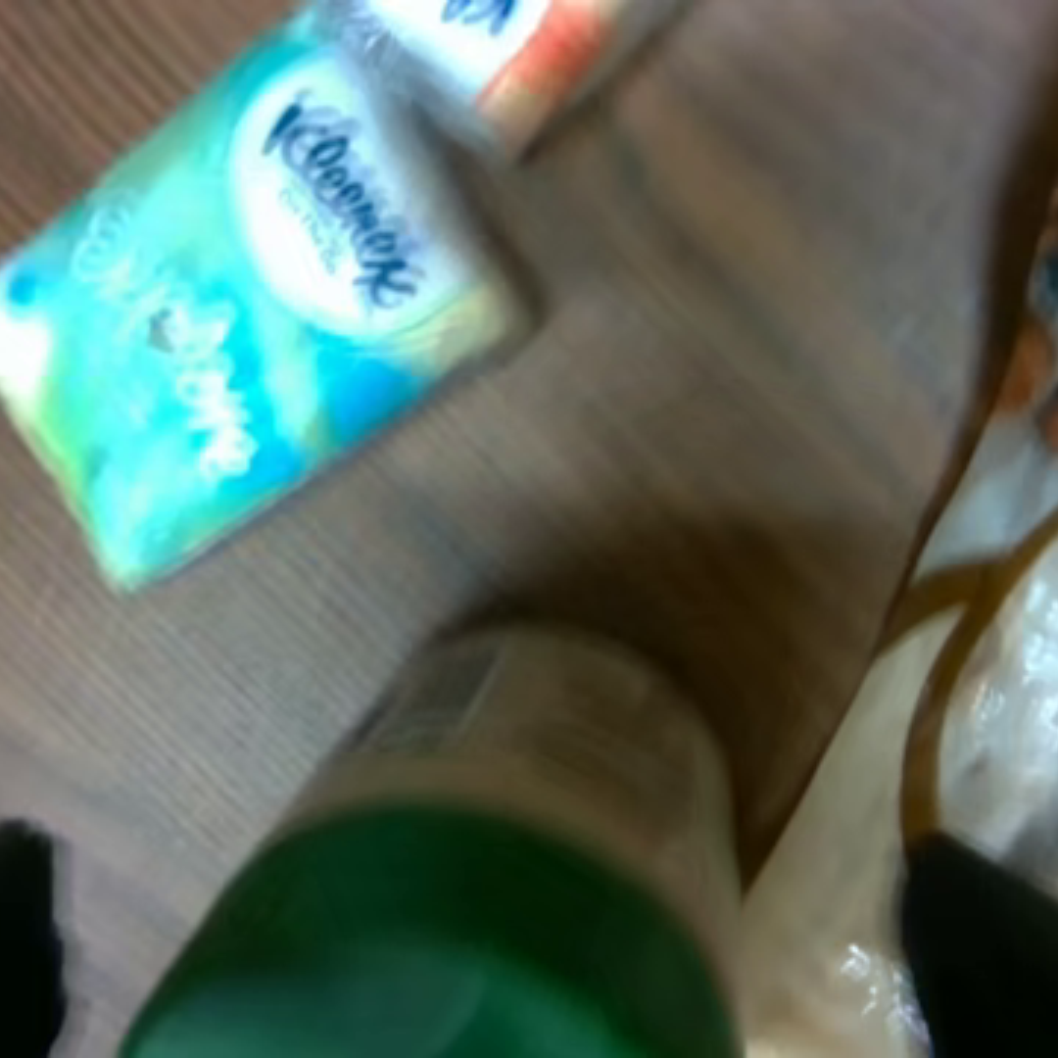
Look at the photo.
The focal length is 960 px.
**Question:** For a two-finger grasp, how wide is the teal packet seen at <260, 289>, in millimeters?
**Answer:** Maybe 51 millimeters.

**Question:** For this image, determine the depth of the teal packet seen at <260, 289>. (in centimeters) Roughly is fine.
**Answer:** That's 13 centimeters.

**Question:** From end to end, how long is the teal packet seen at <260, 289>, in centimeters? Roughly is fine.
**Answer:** I'd say 7 centimeters.

